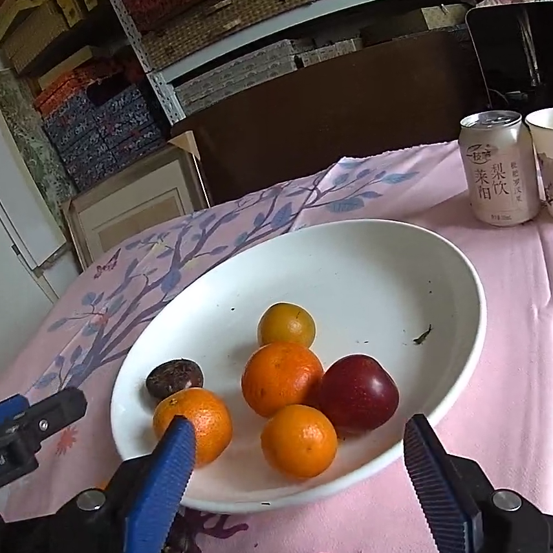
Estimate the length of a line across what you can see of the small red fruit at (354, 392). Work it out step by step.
Physical size: about 3.8 cm
Opposite edges: (333, 363), (379, 426)
Size in the image = sqrt((379 - 333)^2 + (426 - 363)^2) = 78 px
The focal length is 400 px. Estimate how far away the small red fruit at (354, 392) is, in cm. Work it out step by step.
Depth = focal length * physical size / size in the image = 400 * 3.8 / 78 = 19.5 cm
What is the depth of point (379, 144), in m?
1.005
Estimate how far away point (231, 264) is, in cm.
35.5
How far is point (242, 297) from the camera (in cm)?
34.9
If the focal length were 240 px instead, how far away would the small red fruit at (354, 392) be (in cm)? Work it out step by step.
Depth = focal length * physical size / size in the image = 240 * 3.8 / 78 = 11.7 cm
